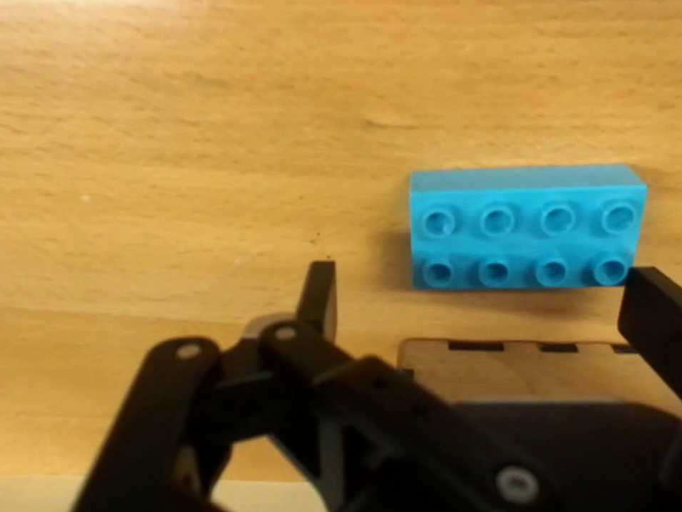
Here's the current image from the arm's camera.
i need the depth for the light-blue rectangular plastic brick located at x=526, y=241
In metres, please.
0.152 metres
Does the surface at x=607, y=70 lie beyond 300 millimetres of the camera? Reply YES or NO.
NO
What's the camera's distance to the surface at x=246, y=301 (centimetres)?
19.8 centimetres
